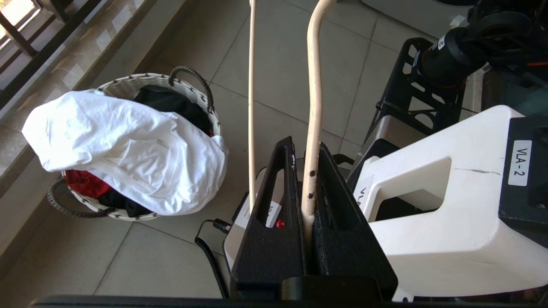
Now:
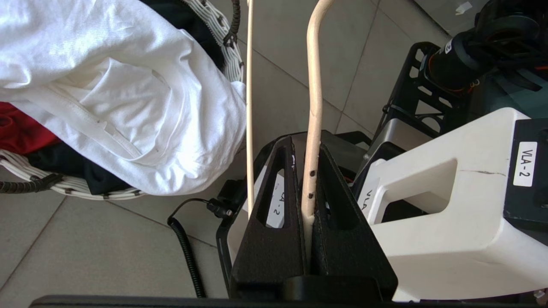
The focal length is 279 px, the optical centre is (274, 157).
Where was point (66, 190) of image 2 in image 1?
[115, 215]
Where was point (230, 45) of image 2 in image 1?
[210, 112]
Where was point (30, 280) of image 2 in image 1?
[111, 285]
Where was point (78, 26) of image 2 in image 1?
[113, 126]
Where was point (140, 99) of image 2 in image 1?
[149, 158]
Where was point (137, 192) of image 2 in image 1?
[155, 214]
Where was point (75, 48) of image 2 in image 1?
[111, 137]
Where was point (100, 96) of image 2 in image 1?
[126, 160]
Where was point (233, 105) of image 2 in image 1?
[211, 152]
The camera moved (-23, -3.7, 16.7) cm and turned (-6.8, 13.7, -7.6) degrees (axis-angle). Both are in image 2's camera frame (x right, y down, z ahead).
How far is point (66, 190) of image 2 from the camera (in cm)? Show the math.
Same point in image 1: (115, 215)
Lens distortion: small
Without the rotation = (115, 215) rotated by (6.8, -13.7, 7.6) degrees = (8, 159)
Shift in x = 8 − 66 = -58 px
Pixels from centre = 8 − 274 = -266 px
Depth = (focal length × move right − pixels from centre × move ahead) / shift = (279 × (-23) − (-266) × 16.7) / (-58) = (-6417 − (-4442.2)) / (-58) = -1974.8 / (-58) = 34.0 cm
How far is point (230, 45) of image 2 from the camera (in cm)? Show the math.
Same point in image 1: (210, 112)
Lens distortion: small
Without the rotation = (210, 112) rotated by (6.8, -13.7, 7.6) degrees = (141, 58)
Shift in x = 141 − 230 = -89 px
Pixels from centre = 141 − 274 = -133 px
Depth = (focal length × move right − pixels from centre × move ahead) / shift = (279 × (-23) − (-133) × 16.7) / (-89) = (-6417 − (-2221.1)) / (-89) = -4195.9 / (-89) = 47.1 cm
